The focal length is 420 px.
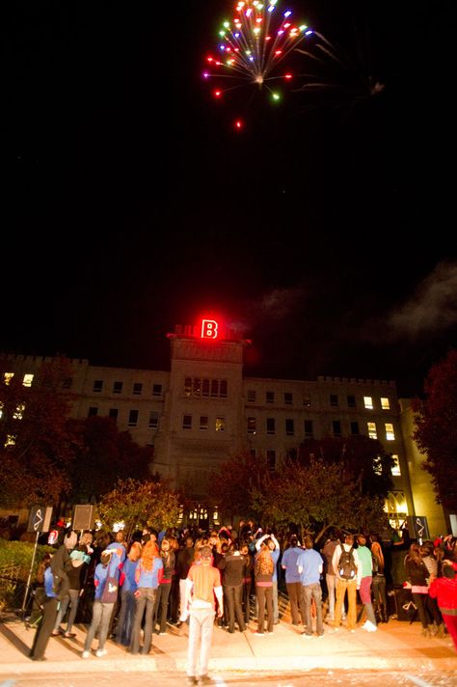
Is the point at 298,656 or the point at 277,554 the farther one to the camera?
the point at 277,554

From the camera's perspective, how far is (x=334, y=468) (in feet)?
68.4

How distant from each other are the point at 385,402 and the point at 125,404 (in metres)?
29.9

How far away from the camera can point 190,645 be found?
20.7 ft

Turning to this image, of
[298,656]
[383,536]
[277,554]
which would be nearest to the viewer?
[298,656]

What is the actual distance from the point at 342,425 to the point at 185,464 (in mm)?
18121

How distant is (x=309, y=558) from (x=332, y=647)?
160cm

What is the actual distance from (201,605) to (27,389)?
2317cm

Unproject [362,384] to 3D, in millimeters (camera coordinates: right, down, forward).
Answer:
(15874, 4871, 49969)

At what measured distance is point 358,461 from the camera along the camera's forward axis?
37.8 metres

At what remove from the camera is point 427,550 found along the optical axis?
388 inches

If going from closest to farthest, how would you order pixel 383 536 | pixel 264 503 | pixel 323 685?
1. pixel 323 685
2. pixel 383 536
3. pixel 264 503

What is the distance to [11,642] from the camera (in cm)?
791

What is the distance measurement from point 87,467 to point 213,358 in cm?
1851

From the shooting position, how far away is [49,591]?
7.50 metres

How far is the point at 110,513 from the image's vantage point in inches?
893

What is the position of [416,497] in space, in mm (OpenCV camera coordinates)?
(19282, 15732, 43000)

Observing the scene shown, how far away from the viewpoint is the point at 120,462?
36.7 m

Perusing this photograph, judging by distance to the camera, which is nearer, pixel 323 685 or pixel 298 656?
pixel 323 685

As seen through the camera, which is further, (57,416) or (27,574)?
(57,416)

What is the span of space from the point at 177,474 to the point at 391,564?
31.5m

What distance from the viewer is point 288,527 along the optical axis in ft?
63.5

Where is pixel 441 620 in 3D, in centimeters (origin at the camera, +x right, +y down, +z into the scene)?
(468, 610, 925)
